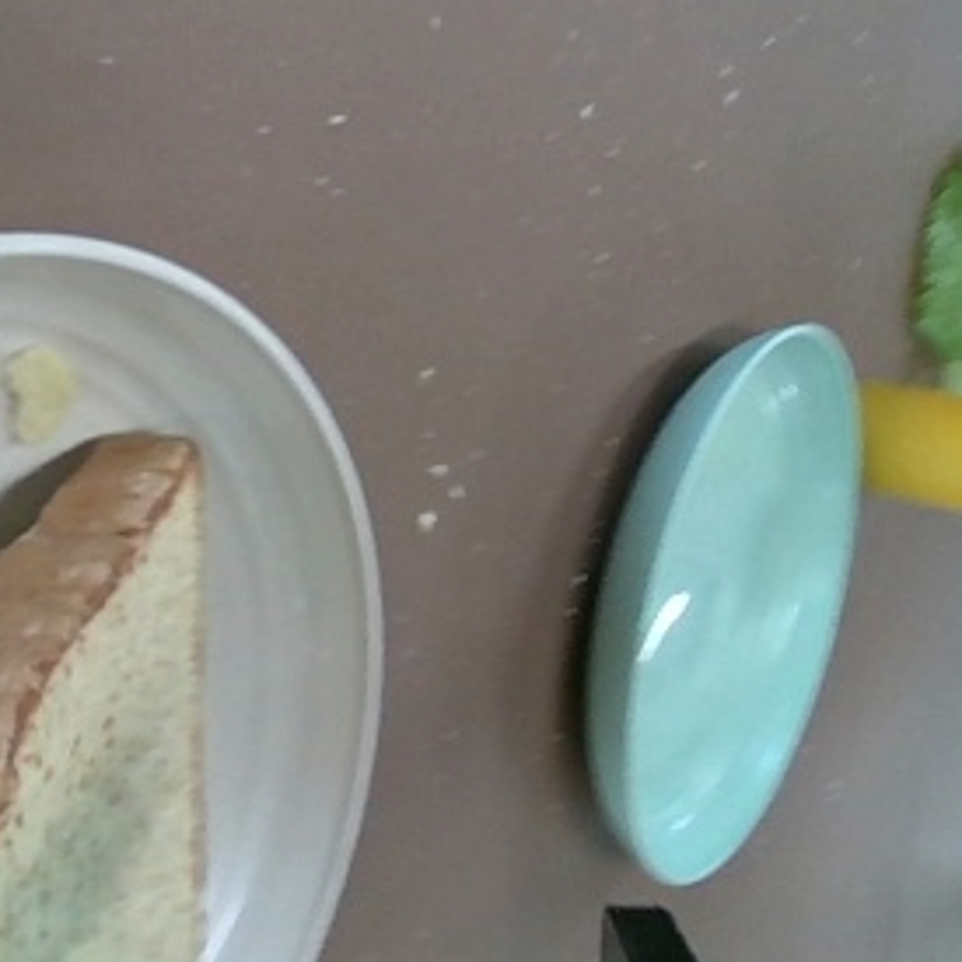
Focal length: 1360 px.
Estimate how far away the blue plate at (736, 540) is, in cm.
45.7
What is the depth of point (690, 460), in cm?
40.6
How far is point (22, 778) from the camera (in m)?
0.150
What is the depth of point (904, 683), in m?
0.801
